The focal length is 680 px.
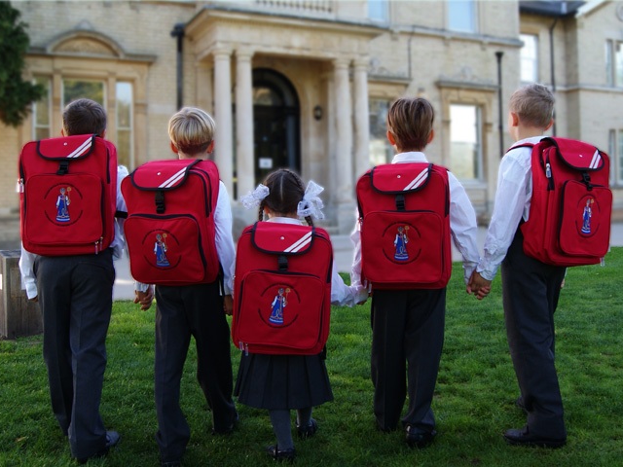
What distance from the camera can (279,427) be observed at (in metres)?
3.54

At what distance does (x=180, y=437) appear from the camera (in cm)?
354

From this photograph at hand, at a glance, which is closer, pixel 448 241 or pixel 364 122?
pixel 448 241

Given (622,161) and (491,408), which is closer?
(491,408)

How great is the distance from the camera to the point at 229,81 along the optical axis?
52.1 feet

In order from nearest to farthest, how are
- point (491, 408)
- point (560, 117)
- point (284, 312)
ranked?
1. point (284, 312)
2. point (491, 408)
3. point (560, 117)

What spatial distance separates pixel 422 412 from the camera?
3709mm

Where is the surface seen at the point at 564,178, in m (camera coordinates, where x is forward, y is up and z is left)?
(3.59, 0.29, -1.33)

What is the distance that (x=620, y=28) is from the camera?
2690 centimetres

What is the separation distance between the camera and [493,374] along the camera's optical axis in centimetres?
495

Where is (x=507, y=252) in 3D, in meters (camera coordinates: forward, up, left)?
(3.83, -0.11, -1.10)

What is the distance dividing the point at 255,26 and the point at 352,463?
13977 mm

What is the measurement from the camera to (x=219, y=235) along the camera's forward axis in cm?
360

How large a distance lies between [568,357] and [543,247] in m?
2.07

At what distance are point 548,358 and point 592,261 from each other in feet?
1.90

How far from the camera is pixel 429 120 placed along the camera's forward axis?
149 inches

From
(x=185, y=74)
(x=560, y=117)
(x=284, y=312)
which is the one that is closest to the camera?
(x=284, y=312)

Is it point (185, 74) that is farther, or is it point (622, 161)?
point (622, 161)

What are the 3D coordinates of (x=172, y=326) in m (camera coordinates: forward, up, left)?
(3.63, -0.49, 0.74)

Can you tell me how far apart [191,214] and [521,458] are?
6.90 ft

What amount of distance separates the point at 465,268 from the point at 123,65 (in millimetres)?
14352

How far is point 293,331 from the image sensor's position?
134 inches

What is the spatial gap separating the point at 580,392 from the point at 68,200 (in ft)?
11.3
